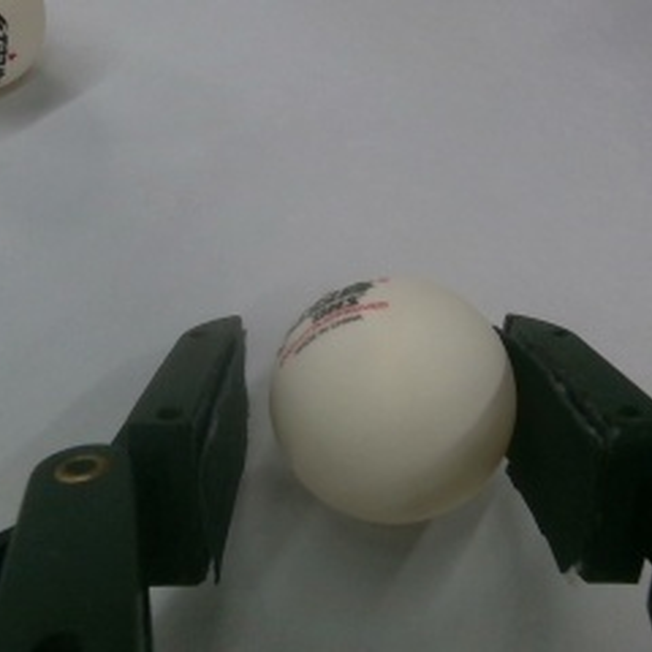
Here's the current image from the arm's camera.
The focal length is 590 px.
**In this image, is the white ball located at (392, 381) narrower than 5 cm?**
Yep

